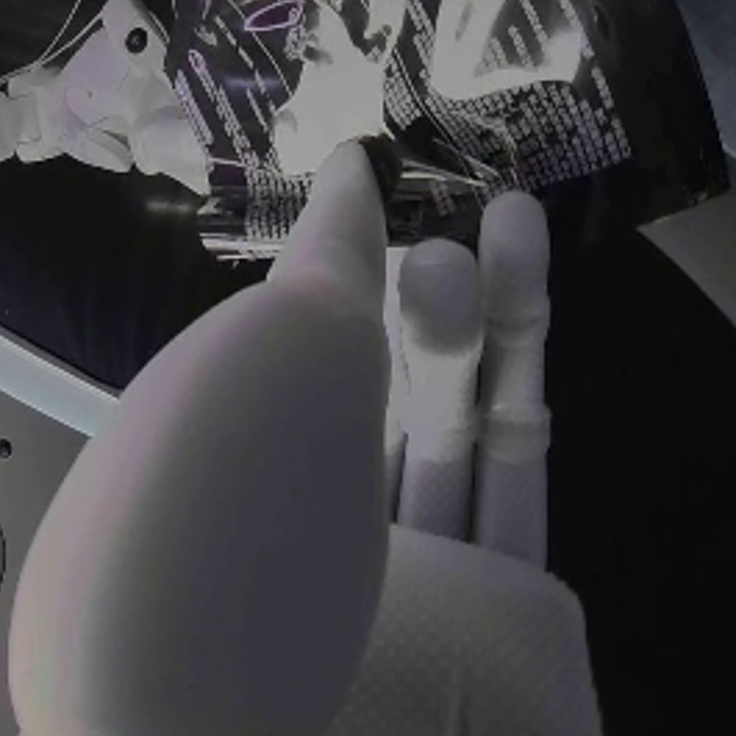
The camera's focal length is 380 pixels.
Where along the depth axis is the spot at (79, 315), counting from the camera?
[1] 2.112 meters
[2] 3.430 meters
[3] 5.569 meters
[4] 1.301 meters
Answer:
[4] 1.301 meters
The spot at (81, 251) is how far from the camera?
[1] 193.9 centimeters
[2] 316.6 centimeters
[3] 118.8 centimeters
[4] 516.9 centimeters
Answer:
[3] 118.8 centimeters
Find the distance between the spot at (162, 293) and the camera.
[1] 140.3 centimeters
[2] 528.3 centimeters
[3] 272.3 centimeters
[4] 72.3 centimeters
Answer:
[1] 140.3 centimeters
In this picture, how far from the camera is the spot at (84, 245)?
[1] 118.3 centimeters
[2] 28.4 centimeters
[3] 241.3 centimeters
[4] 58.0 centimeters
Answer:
[1] 118.3 centimeters
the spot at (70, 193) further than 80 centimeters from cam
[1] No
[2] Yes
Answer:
[2] Yes
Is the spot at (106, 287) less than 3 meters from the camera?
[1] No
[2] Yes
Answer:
[2] Yes
